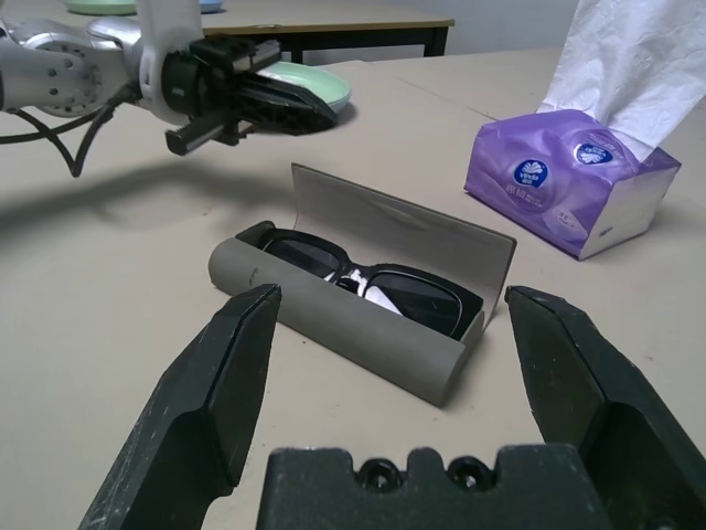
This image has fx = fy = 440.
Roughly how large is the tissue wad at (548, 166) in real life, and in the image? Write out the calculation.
Physical size ≈ 15.1 cm
Endpoints: (479, 130), (650, 220)
Size in the image = √((650 - 479)² + (220 - 130)²) = 193 px
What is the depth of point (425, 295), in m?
0.231
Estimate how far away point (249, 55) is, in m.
0.279
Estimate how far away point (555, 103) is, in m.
0.345
